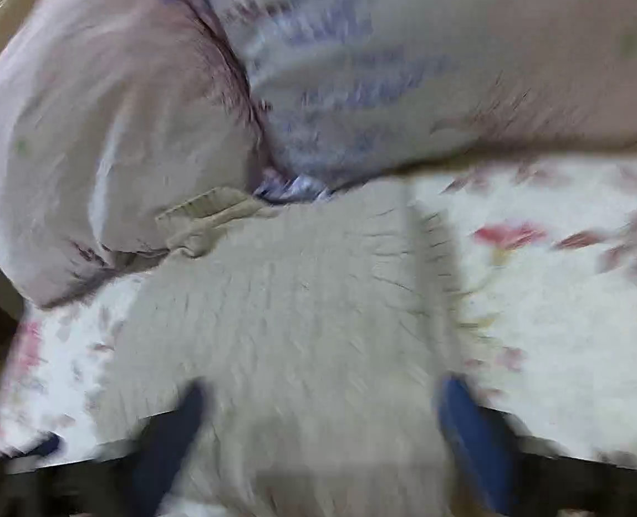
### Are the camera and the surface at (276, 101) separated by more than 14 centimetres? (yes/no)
yes

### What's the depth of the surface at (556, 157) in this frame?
23.6 centimetres

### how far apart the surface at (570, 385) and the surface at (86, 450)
39.1 centimetres

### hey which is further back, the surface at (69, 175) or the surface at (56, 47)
the surface at (69, 175)

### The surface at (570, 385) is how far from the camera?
13.7 centimetres

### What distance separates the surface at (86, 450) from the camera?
25.1 centimetres

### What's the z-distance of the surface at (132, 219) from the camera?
31.5 centimetres

